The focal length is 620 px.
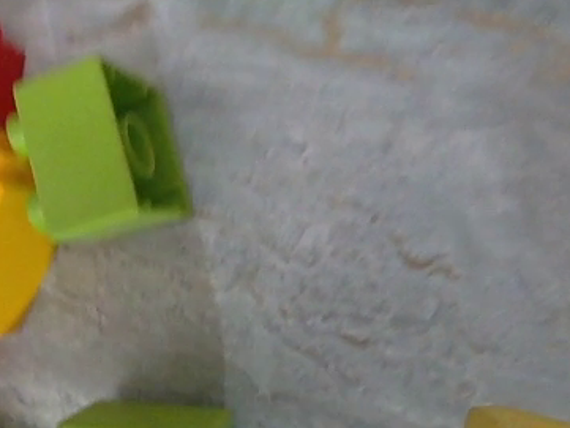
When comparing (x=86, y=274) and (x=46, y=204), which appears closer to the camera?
(x=46, y=204)

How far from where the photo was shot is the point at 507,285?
12.8cm

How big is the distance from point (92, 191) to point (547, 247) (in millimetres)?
89

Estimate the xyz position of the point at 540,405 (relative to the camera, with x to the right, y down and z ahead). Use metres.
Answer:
(0.050, 0.038, 0.127)

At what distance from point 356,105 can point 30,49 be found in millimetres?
82

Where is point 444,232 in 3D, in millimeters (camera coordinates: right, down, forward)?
(32, 4, 130)

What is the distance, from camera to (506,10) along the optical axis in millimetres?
129

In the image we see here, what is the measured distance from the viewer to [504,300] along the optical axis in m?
0.128

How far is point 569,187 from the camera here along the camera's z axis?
127 millimetres

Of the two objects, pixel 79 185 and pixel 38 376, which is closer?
pixel 79 185

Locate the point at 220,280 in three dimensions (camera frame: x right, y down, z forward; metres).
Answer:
(-0.015, 0.015, 0.138)

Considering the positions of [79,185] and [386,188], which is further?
[386,188]

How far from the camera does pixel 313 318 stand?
0.135 meters

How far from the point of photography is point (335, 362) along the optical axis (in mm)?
134

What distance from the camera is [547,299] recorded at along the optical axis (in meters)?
0.127

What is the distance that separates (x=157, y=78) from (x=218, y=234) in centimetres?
3.9

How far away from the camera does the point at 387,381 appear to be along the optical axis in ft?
0.432

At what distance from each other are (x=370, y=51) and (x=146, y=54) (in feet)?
0.169

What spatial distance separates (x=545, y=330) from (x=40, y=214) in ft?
0.332

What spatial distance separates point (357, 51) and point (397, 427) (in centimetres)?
8.0

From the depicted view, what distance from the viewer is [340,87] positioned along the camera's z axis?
13.5 centimetres
